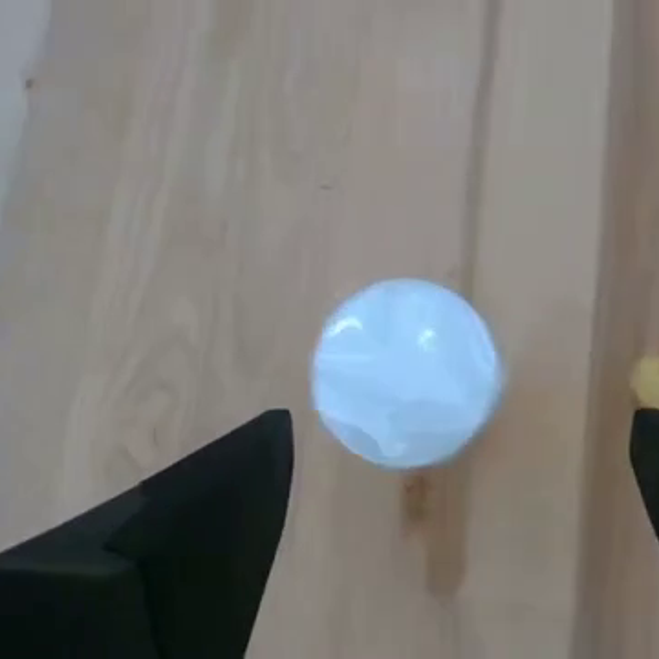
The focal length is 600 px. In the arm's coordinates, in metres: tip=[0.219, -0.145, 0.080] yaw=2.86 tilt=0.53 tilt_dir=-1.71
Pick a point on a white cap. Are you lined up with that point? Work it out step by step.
White cap: pixel (409, 372)
Going straight down, the gripper lands at: (465, 438)
Gap right in the image ≈ -0.013 m
Gap up in the image ≈ 0.016 m
Image right, in the arm's axes = (cos(yaw), sin(yaw)) = (cos(2.86), sin(2.86)) = (-0.961, 0.278)
Image up, in the arm's axes = (-sin(yaw), cos(yaw)) = (-0.278, -0.961)
Move = gap right × image right + gap up × image up = -0.013 × (-0.961, 0.278) + 0.016 × (-0.278, -0.961) = (0.008, -0.019) m
New position = tip + move = (0.219, -0.145) + (0.008, -0.019) = (0.227, -0.164) m
Length of the move = √(0.008² + (-0.019)²) = 0.021 m
Lined up (within 0.02 m)? 0.021 ≥ 0.02, so no
